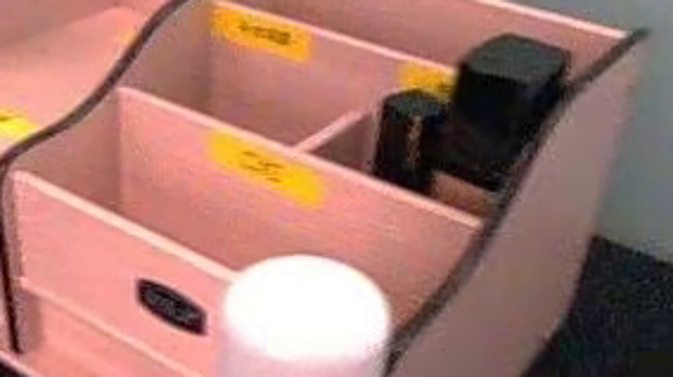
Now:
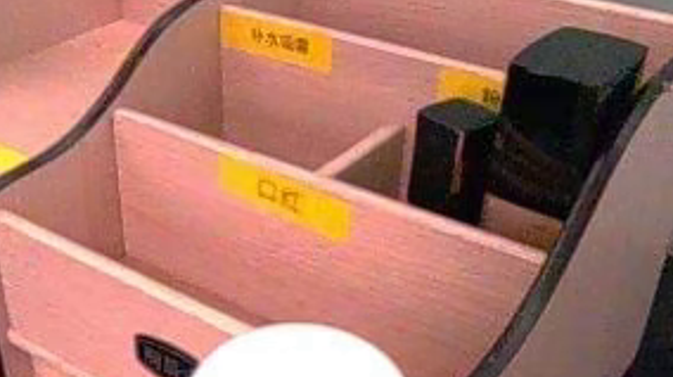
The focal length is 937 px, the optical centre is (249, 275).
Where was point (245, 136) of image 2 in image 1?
[231, 115]
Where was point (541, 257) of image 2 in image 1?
[480, 223]
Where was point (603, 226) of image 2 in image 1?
[532, 201]
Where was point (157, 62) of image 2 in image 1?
[157, 48]
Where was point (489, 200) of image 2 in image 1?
[438, 175]
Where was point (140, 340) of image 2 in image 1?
[142, 284]
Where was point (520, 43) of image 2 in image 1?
[468, 44]
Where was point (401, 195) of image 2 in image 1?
[365, 169]
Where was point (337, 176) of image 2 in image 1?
[311, 152]
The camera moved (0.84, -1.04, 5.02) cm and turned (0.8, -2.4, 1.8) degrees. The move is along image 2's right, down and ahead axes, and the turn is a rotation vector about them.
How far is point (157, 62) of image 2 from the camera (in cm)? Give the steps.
Match in image 1: (157, 48)
Lens distortion: small
With the camera's turn undone = (157, 48) rotated by (-0.8, 2.4, -1.8) degrees = (190, 65)
Shift in x = 190 - 157 = 33 px
Pixels from centre = 190 - 249 = -59 px
Depth = (focal length * move right - pixels from centre * move ahead) / shift = (937 * 0.84 - (-59) * 5.02) / 33 = (787.08 - (-296.18)) / 33 = 1083.26 / 33 = 32.8 cm
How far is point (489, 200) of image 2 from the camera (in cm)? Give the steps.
Match in image 1: (438, 175)
Lens distortion: small
With the camera's turn undone = (438, 175) rotated by (-0.8, 2.4, -1.8) degrees = (476, 181)
Shift in y = 181 - 200 = -19 px
Pixels from centre = 181 - 275 = -94 px
Depth = (focal length * move down - pixels from centre * move ahead) / shift = (937 * (-1.04) - (-94) * 5.02) / (-19) = (-974.48 - (-471.88)) / (-19) = -502.6 / (-19) = 26.5 cm
